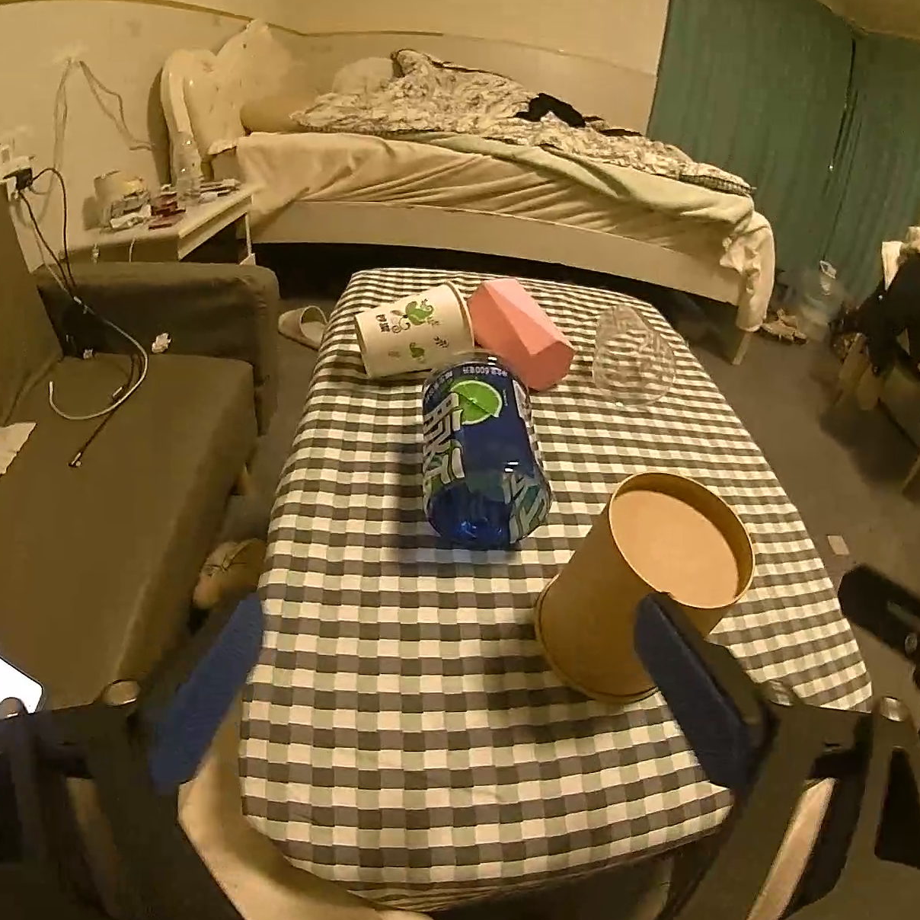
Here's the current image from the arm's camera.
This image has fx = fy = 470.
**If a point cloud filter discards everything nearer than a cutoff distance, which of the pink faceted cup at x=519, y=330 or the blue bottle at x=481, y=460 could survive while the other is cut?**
The pink faceted cup.

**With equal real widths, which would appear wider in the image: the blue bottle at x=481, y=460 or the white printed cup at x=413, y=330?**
The blue bottle.

